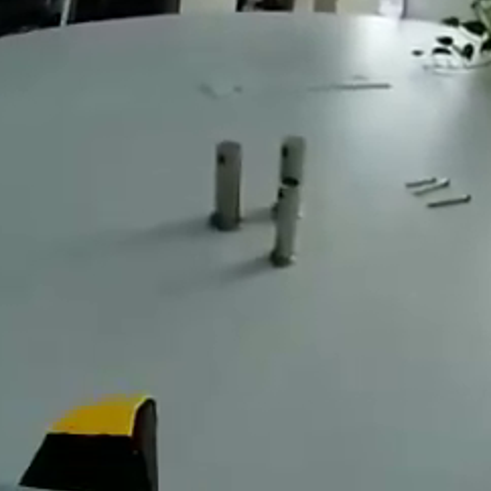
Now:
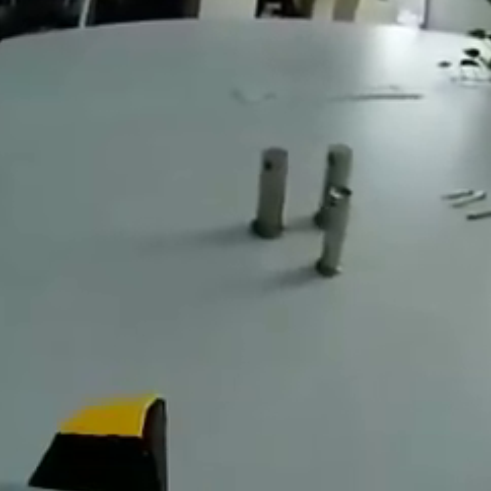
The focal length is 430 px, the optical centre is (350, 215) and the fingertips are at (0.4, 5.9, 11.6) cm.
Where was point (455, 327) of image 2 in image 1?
[415, 315]
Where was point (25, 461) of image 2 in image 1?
[15, 462]
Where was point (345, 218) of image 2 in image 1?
[295, 209]
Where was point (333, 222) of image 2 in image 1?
[284, 213]
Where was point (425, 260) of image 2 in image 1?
[386, 249]
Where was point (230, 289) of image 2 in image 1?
[189, 281]
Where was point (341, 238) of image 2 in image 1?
[293, 229]
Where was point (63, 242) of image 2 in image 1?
[39, 241]
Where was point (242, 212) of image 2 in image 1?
[203, 205]
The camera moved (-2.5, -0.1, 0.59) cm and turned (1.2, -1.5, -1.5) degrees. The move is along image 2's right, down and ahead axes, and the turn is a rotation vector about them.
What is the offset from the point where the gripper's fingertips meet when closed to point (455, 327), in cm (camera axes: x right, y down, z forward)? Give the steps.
Match in image 1: (415, 315)
Lens distortion: too large to triangulate
Estimated depth ≈ 27.3 cm
Right of the camera ≈ 7.0 cm
Down from the camera ≈ 7.4 cm
Offset = (right, down, depth) - fingertips = (7.0, 7.4, 27.3) - (0.4, 5.9, 11.6) = (6.6, 1.5, 15.7) cm
Between the fingers? no
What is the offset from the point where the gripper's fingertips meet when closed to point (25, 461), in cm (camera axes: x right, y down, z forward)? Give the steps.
Match in image 1: (15, 462)
Lens distortion: too large to triangulate
Estimated depth ≈ 13.7 cm
Right of the camera ≈ -15.8 cm
Down from the camera ≈ 11.9 cm
Offset = (right, down, depth) - fingertips = (-15.8, 11.9, 13.7) - (0.4, 5.9, 11.6) = (-16.2, 6.0, 2.1) cm
Between the fingers? no
